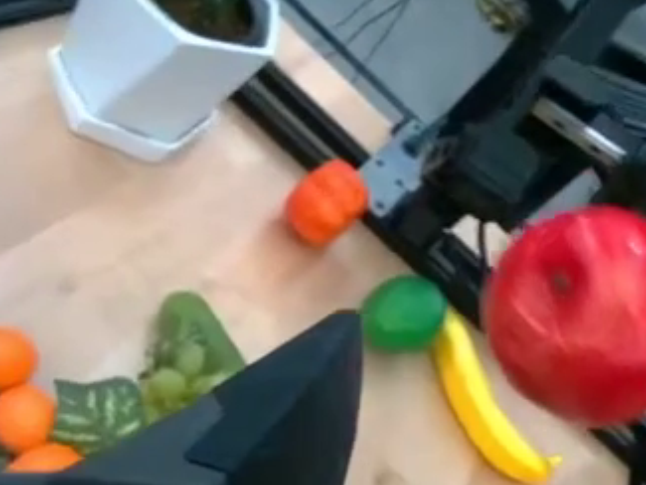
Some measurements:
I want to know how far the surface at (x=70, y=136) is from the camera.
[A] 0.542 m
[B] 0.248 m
[A] 0.542 m
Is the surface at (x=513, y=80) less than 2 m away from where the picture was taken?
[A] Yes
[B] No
[A] Yes
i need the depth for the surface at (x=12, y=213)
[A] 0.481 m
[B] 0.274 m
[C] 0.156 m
[A] 0.481 m
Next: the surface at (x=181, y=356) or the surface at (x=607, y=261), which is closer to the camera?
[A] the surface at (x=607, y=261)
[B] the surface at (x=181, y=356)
[A] the surface at (x=607, y=261)
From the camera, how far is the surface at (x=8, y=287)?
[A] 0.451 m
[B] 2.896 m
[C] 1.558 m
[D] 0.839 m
[A] 0.451 m
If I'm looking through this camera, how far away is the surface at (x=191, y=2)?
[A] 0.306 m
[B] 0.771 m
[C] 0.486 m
[C] 0.486 m
